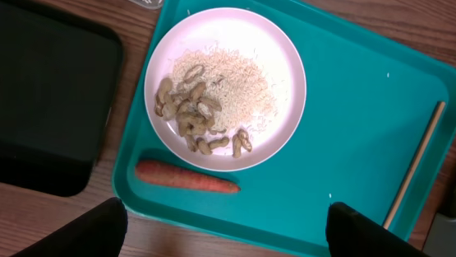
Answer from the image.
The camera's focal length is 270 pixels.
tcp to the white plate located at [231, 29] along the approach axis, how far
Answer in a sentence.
In the pointing direction, the distance still to close between the jaws and the white plate is 25.0 cm.
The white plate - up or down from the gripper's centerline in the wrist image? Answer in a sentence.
In the wrist camera image, pointing straight at the white plate requires the gripper to move up.
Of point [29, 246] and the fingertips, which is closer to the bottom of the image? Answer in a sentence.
Point [29, 246] is closer to the bottom edge than the fingertips.
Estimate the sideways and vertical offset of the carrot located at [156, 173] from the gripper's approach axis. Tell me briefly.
You'd move 8.1 cm left and 11.9 cm down.
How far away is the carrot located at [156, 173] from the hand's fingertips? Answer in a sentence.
The carrot is located 22.6 cm from the end effector's fingertips.
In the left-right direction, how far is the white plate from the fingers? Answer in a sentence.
Centering the tool tip on the white plate calls for a sideways translation of 0.4 cm right.
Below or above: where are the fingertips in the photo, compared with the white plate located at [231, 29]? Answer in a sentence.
The fingertips appear below the white plate located at [231, 29] in the photo.
